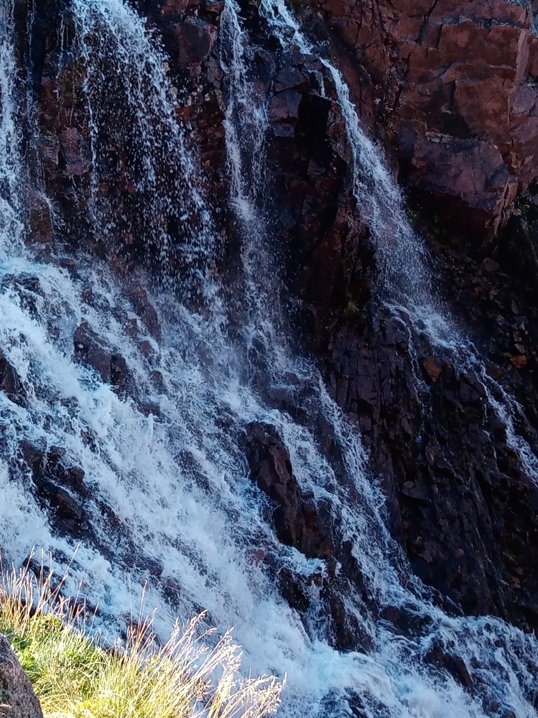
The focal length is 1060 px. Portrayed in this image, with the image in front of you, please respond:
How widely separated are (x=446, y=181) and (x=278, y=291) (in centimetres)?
316

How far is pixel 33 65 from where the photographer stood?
10.4 m

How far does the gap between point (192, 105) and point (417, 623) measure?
5.76m

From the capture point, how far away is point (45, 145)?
10.5 metres

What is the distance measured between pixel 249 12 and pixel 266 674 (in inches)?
287

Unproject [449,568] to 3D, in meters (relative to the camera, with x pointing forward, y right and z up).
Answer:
(11.56, 1.80, -2.08)

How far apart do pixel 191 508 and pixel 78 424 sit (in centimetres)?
134

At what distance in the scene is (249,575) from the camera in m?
9.77

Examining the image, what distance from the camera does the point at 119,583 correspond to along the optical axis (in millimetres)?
8640

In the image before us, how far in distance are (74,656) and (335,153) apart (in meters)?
8.48

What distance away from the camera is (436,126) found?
1401cm

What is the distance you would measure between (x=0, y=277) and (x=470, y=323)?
21.3 ft

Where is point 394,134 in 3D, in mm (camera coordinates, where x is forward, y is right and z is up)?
(13909, 1650, 2972)

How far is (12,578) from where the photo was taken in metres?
6.68

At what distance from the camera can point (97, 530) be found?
8795 millimetres

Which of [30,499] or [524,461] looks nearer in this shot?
[30,499]

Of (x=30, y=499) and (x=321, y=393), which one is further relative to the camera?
(x=321, y=393)

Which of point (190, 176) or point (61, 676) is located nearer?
point (61, 676)

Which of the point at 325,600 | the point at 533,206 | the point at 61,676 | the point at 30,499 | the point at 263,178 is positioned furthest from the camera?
the point at 533,206

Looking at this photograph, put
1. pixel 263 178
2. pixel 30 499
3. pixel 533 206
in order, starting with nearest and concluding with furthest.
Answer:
pixel 30 499 < pixel 263 178 < pixel 533 206

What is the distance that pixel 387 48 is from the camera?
45.0 ft

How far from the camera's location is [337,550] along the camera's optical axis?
10.7 metres

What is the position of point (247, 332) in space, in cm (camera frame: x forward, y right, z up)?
(1177, -24, 31)
